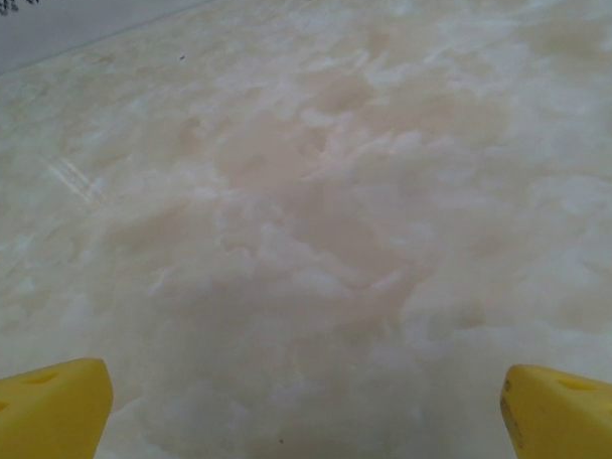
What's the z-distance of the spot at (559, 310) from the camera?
15.2 cm
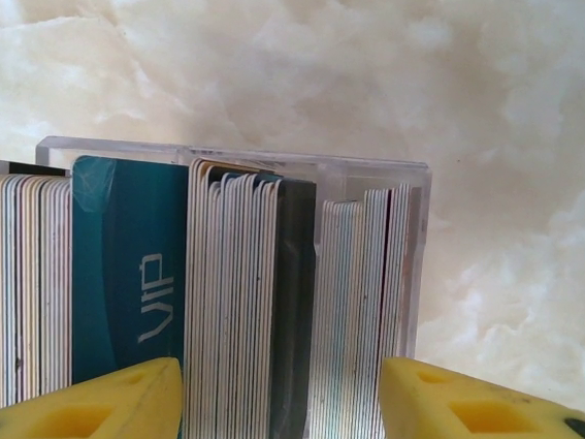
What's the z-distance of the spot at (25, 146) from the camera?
14.5 cm
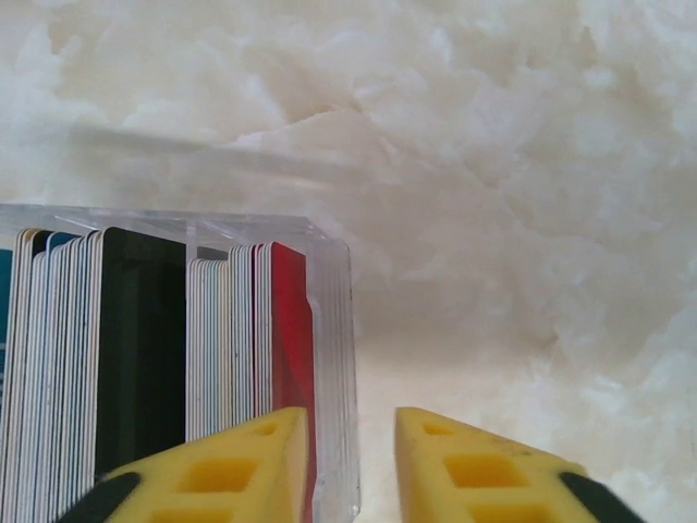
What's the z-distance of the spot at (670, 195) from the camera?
20.1 cm
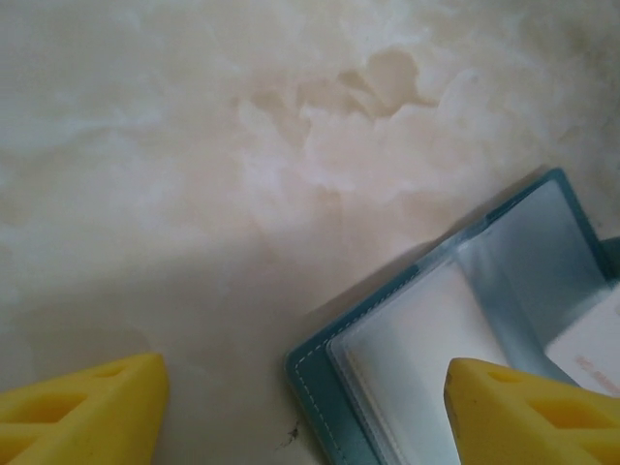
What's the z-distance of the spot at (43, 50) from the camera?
9.9 cm
